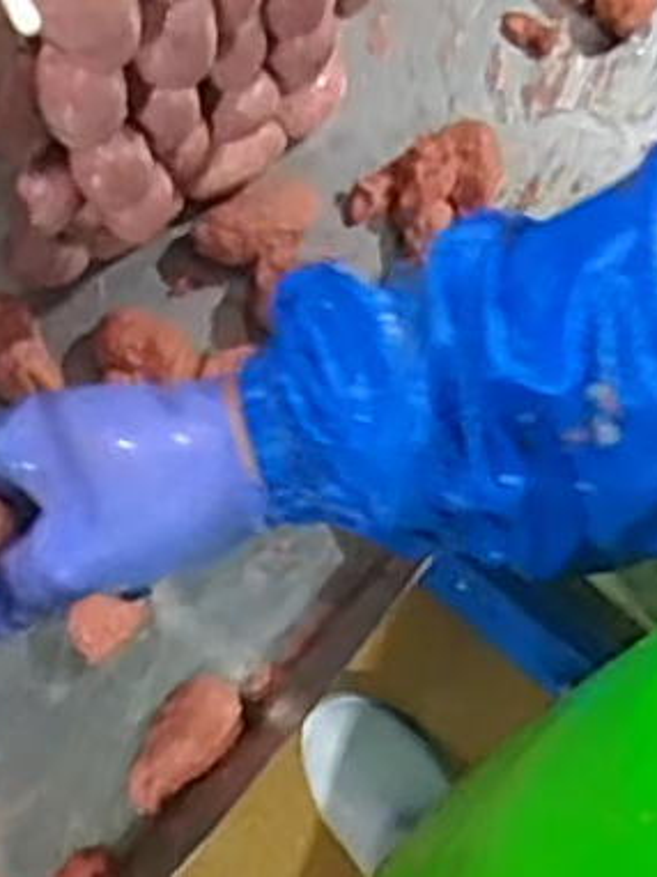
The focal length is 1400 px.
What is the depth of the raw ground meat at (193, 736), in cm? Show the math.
Opposite edges: (238, 687), (128, 797)
Real size ~ 7.1 cm
Size in pixels = sqrt((238 - 128)**2 + (797 - 687)**2) = 156 px
Distance = focal length * real size / size in pixels = 1400 * 7.1 / 156 = 63.7 cm
